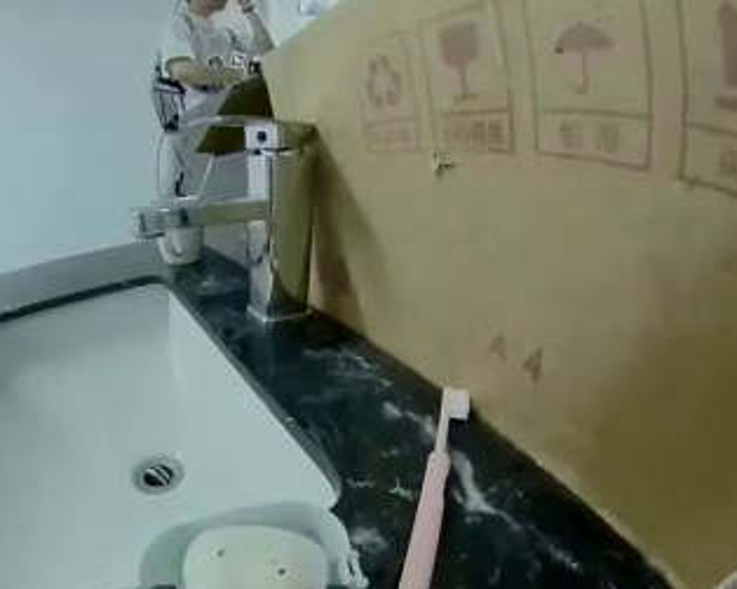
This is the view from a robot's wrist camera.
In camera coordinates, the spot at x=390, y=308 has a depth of 28.8 centimetres.
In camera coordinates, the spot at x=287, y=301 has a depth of 33.6 centimetres.
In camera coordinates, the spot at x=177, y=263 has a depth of 50.1 centimetres.
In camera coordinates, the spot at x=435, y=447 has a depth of 20.2 centimetres.
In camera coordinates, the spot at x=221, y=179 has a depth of 57.3 centimetres.
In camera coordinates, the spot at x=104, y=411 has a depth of 34.0 centimetres.
